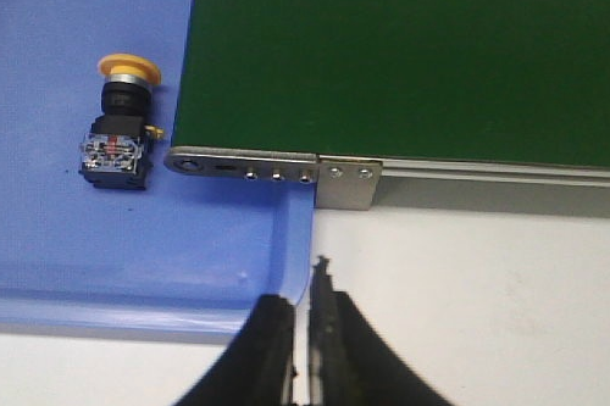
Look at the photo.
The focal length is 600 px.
How far should you strafe to line up with the blue tray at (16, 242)?
A. 7 inches to the right B. 7 inches to the left
Answer:
B
What's the approach-axis offset to the blue tray from the fingertips?
A. 17 inches B. 33 inches C. 9 inches D. 63 inches
Answer:
C
